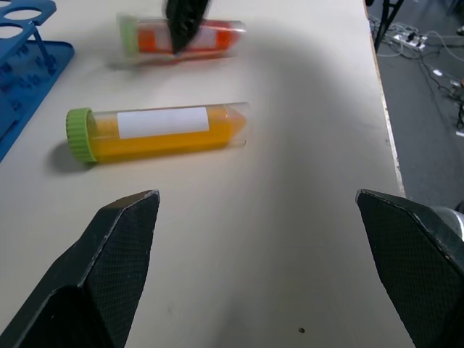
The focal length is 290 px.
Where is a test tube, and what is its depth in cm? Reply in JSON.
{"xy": [123, 134], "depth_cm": 18.1}
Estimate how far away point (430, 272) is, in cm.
6.4
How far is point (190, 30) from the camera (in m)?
0.254
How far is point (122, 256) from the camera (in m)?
0.070
